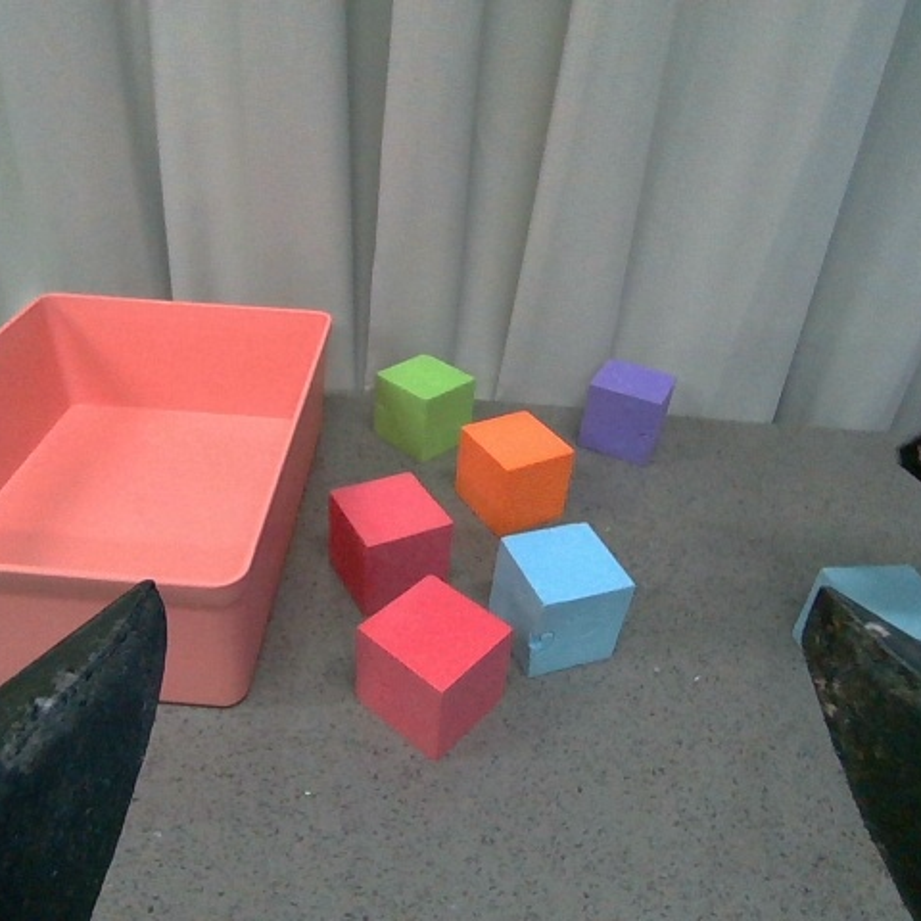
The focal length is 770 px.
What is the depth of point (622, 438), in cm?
65.2
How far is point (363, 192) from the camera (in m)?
0.652
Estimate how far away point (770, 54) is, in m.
0.556
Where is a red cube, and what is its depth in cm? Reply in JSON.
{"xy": [432, 651], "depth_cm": 38.5}
